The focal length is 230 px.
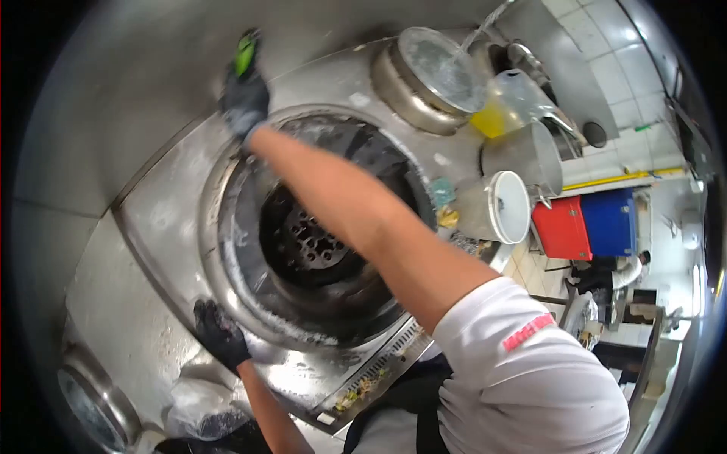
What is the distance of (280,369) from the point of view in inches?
29.80

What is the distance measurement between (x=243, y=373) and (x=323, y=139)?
51.9 cm

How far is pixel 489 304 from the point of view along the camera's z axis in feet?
0.460

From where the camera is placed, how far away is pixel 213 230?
1.069ft

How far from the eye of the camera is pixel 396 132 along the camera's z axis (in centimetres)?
63.2

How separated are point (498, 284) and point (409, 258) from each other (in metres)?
0.077

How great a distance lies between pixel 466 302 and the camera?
0.484 ft

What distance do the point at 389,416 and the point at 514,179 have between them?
795mm

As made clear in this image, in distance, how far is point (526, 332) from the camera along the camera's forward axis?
4.62 inches

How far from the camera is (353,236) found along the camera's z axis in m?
0.235

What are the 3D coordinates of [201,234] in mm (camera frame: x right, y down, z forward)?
(-290, 1, 330)

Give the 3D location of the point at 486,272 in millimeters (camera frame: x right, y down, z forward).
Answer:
(95, 31, 168)

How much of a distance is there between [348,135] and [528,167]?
2.026 feet

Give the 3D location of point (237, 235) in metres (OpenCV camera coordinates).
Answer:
(-0.217, 0.003, 0.344)

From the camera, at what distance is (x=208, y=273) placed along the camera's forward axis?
1.138 ft

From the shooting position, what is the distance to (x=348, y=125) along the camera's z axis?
1.358ft

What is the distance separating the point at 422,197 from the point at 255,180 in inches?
12.99
